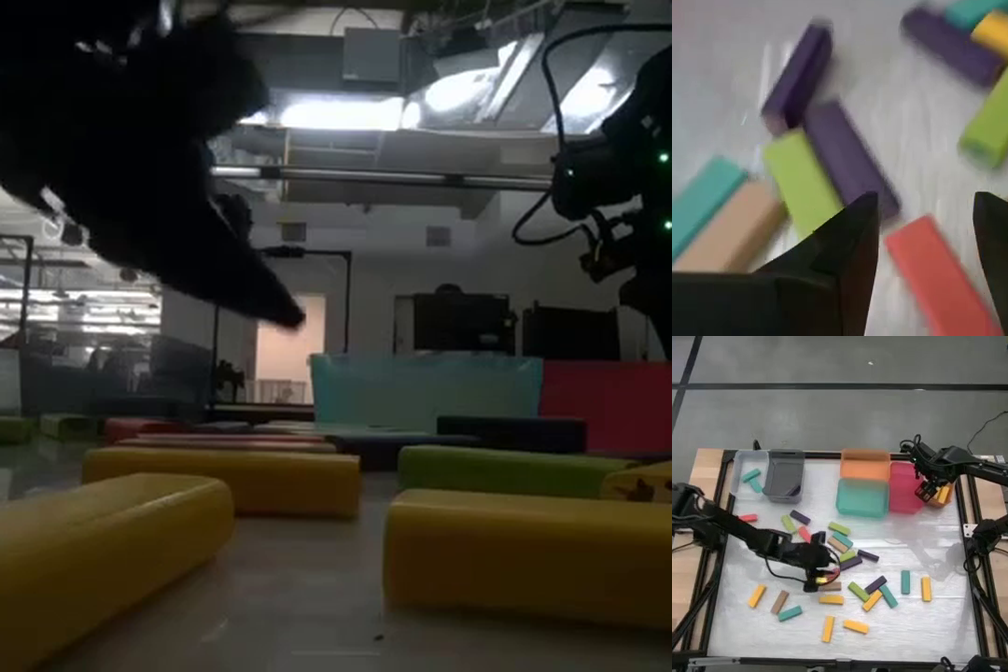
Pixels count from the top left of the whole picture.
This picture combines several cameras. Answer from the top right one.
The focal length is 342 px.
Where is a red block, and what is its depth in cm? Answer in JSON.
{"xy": [940, 274], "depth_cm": 14.4}
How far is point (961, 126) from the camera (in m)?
0.202
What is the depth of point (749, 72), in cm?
23.0
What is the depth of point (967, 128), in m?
0.183
